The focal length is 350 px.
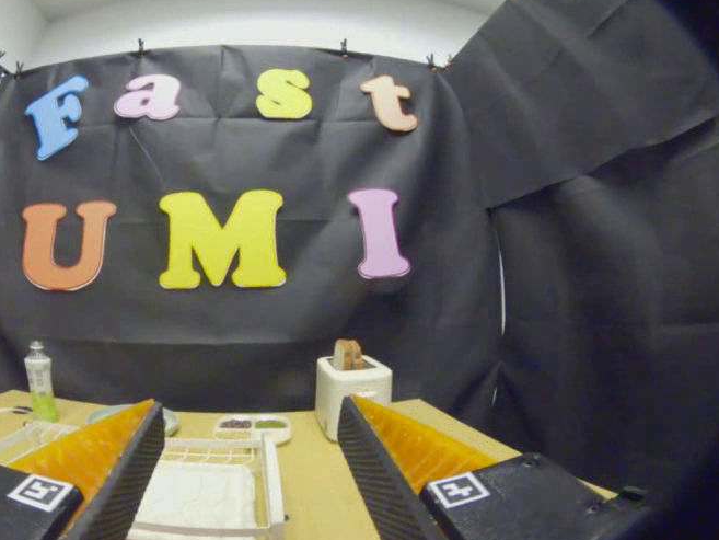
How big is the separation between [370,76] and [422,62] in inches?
11.39

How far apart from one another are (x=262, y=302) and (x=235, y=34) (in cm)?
115.0

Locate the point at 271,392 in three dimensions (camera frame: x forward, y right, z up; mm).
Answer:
(848, -210, -368)

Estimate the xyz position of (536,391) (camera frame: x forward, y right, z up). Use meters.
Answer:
(0.898, 0.567, -0.398)

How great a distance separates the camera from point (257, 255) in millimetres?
894

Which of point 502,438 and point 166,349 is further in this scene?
point 502,438

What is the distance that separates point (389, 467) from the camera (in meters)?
0.091

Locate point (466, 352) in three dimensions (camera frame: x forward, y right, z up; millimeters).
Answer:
(1034, 347, -281)

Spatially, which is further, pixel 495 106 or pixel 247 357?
pixel 495 106

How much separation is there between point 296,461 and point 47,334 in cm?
74.5

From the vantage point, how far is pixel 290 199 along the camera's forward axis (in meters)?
0.951

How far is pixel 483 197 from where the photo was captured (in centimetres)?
112.0

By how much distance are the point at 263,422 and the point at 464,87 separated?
4.497ft

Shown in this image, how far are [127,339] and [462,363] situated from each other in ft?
3.140

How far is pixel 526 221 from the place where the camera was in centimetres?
98.1

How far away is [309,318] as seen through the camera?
0.910m

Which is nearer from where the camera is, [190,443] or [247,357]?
[190,443]

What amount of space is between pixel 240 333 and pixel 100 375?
404mm

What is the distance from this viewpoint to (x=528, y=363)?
95.2 centimetres

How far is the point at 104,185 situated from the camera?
74.9 centimetres

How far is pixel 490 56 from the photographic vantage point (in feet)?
3.085
